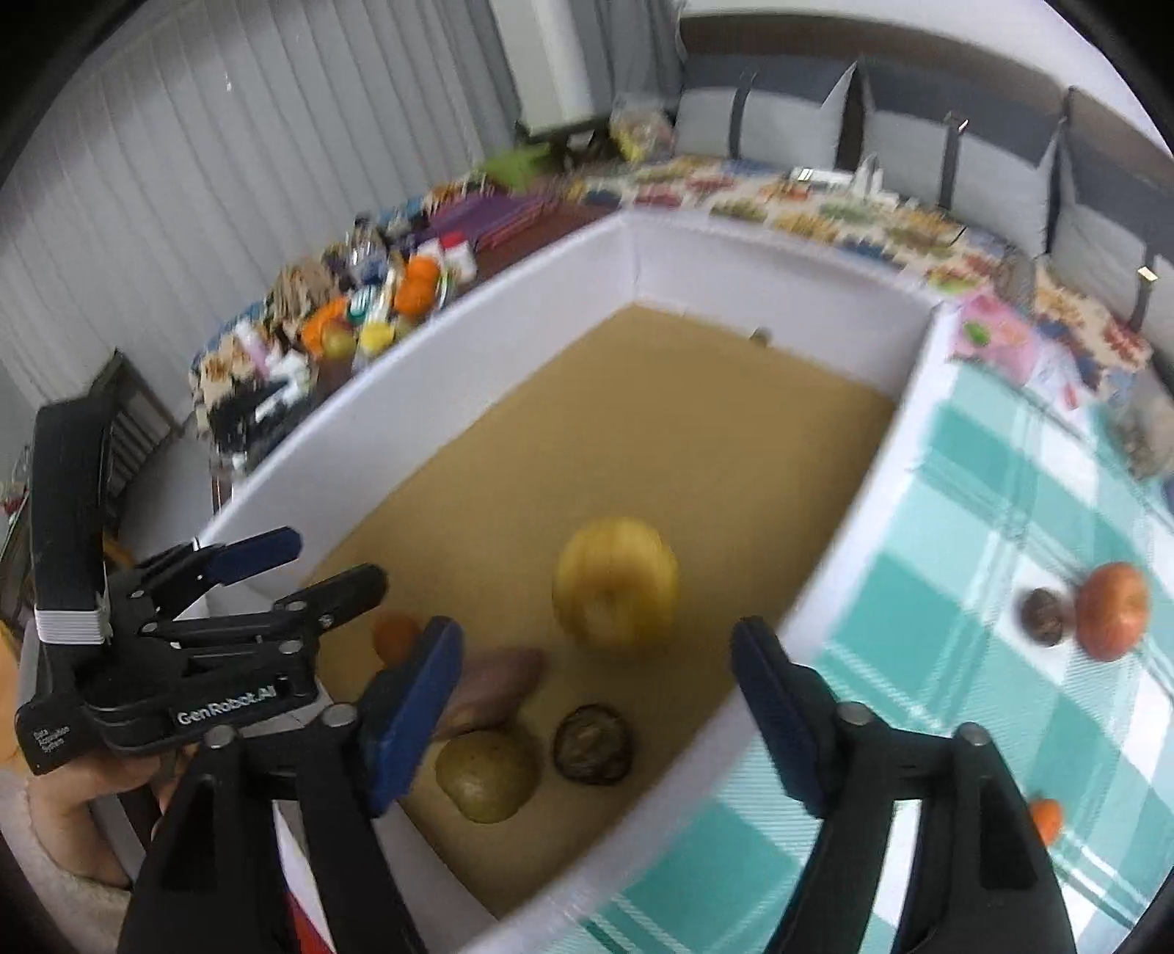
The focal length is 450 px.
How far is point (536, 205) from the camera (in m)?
0.879
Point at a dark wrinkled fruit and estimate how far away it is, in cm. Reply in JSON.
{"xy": [593, 743], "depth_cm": 18.8}
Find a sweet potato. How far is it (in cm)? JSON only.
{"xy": [500, 683], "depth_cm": 21.0}
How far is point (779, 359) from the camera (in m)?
0.342
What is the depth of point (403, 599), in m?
0.277
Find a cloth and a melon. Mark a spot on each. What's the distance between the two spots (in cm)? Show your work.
Cloth: pixel (954, 514), depth ≈ 23.7 cm
Melon: pixel (615, 584), depth ≈ 20.4 cm
Difference across the image ≈ 23.9 cm
Depth difference = 23.7 - 20.4 = 3.3 cm
Total distance = sqrt(difference across the image^2 + depth difference^2) = sqrt(23.9^2 + 3.3^2) = 24.1 cm
